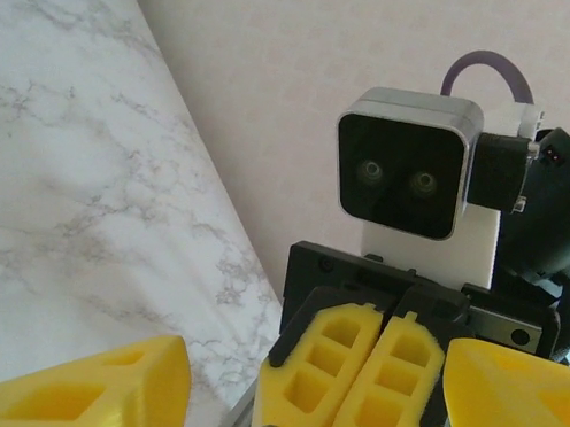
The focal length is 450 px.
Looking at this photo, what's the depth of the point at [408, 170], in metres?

0.139 m

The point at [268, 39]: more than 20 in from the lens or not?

yes

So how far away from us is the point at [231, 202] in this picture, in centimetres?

70.7 cm

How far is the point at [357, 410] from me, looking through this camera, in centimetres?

11.4 cm

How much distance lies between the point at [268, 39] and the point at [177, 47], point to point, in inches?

6.2 in

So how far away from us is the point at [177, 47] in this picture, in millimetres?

773 mm

